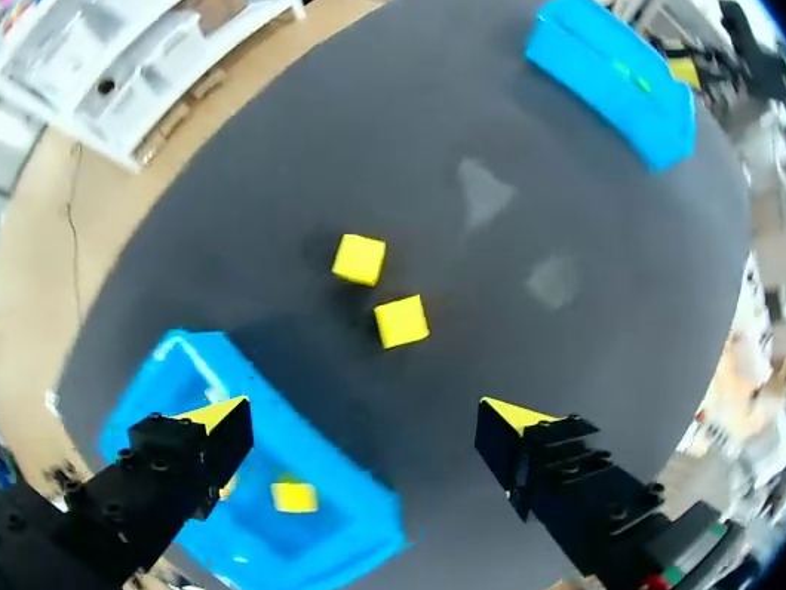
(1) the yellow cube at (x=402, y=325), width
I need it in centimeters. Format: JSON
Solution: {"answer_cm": 3.5}
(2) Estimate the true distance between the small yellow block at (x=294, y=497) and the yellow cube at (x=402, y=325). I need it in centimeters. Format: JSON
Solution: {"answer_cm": 16.3}
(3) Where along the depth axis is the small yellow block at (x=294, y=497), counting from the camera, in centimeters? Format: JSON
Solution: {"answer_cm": 20.3}
